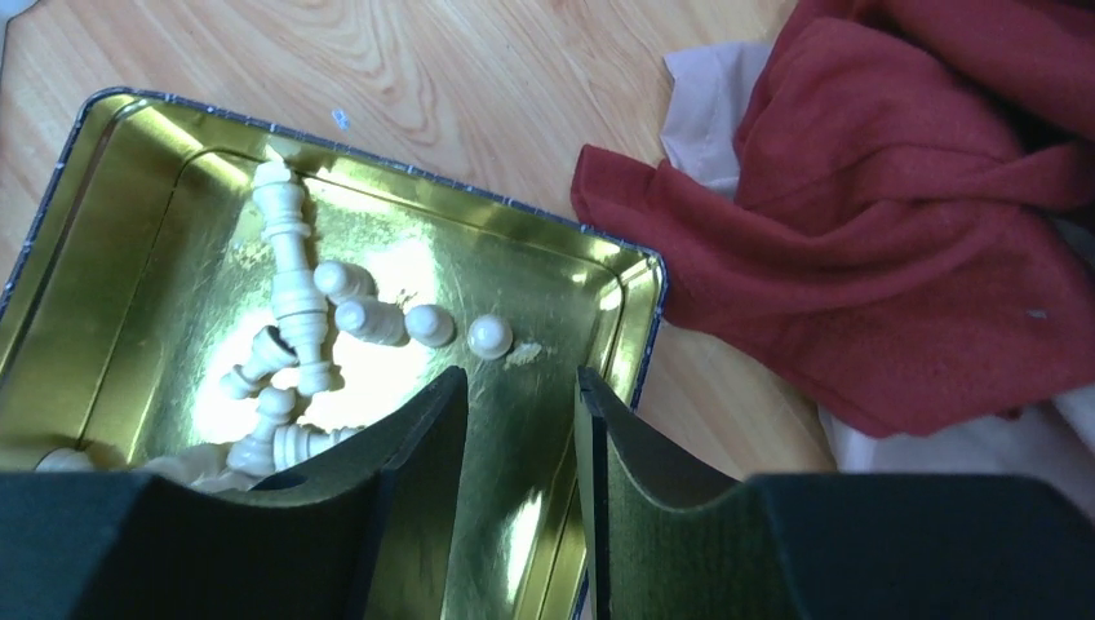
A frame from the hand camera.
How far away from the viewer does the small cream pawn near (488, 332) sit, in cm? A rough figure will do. Roughly 19 cm.
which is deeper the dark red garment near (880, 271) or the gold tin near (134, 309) The gold tin is more distant.
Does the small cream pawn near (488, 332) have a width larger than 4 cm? no
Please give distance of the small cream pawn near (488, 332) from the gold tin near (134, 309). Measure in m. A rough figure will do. Looks like 0.12 m.
